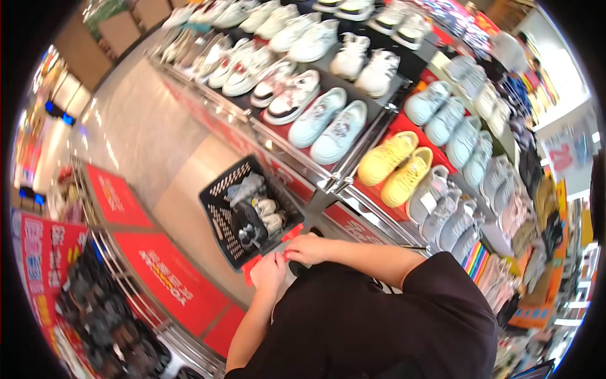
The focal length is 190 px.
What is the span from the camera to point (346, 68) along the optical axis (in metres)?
0.509

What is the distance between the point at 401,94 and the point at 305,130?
2.076 feet

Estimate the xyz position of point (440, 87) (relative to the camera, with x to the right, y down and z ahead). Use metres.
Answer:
(0.469, -0.392, 0.487)

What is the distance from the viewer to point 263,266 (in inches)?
19.36

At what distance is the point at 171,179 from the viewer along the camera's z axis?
1.405 metres

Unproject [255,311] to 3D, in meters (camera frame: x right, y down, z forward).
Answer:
(-0.133, 0.287, 0.418)

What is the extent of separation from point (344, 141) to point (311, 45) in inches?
14.26

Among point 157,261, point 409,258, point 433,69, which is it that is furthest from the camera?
point 157,261

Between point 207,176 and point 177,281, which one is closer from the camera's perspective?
point 177,281

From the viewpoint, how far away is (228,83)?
584 mm

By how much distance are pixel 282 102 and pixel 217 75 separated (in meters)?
0.321

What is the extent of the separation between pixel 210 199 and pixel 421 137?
1.030 metres

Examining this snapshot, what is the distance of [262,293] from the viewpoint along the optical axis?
0.449 meters

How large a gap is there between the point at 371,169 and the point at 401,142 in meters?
0.133

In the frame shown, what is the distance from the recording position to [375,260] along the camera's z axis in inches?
15.66

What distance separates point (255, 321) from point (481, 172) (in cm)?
87.4

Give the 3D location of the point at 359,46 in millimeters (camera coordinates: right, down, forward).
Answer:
(169, -498, 481)

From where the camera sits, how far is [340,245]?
0.460m

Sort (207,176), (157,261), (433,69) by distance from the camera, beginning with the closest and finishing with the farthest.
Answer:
(433,69) → (157,261) → (207,176)

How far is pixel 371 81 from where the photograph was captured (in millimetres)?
498

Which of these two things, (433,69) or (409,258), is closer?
(409,258)

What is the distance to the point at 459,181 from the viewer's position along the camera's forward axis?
57.5cm
